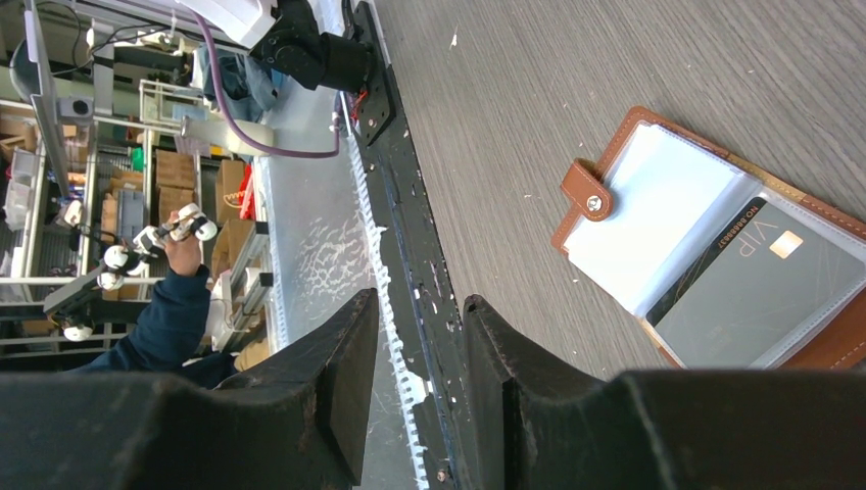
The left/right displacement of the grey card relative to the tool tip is 16.2 cm to the right.
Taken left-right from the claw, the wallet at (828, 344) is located 17.2 cm to the right.
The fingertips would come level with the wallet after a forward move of 0.5 cm.
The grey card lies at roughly 19.8 cm from the camera.
